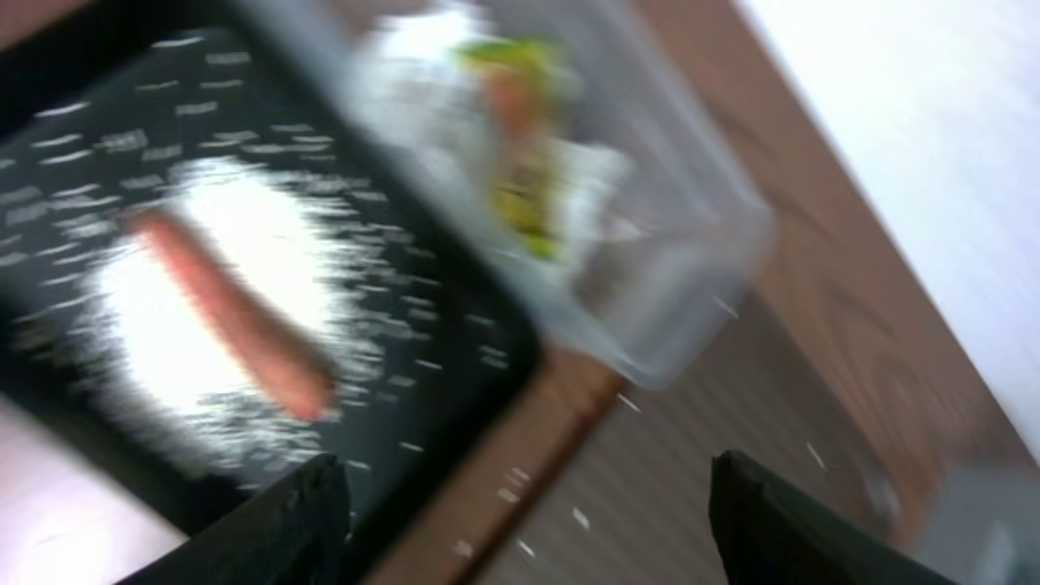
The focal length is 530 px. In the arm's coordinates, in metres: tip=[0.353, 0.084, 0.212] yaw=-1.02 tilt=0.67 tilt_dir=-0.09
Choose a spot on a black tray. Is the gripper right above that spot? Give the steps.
Black tray: at (70, 62)
Going straight down, the gripper lands at: (353, 373)
Gap right in the image: about -0.132 m
Gap up in the image: about 0.149 m
Image right, in the arm's axes = (cos(yaw), sin(yaw)) = (cos(-1.02), sin(-1.02)) = (0.523, -0.852)
Image up, in the arm's axes = (-sin(yaw), cos(yaw)) = (0.852, 0.523)
Move = gap right * image right + gap up * image up = -0.132 * (0.523, -0.852) + 0.149 * (0.852, 0.523) = (0.058, 0.190) m
Goal = tip + move = (0.353, 0.084) + (0.058, 0.190) = (0.411, 0.274) m
Length of the move = sqrt(0.058^2 + 0.190^2) = 0.199 m
Lined up (within 0.02 m)? 0.199 >= 0.02, so no
